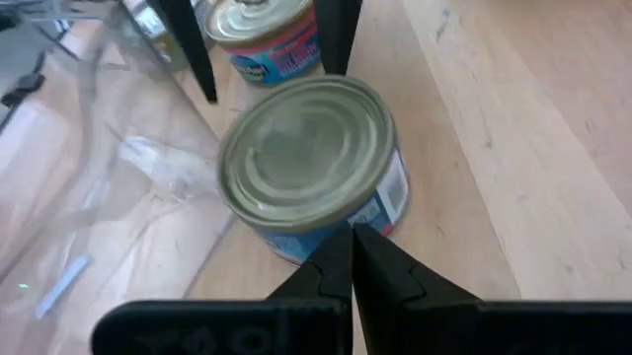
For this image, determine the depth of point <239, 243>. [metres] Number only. 0.168
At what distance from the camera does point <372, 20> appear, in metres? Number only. 0.236
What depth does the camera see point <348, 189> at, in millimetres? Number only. 113
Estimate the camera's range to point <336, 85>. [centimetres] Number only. 13.9
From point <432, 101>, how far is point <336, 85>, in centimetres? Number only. 6.7
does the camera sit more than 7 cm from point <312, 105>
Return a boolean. true
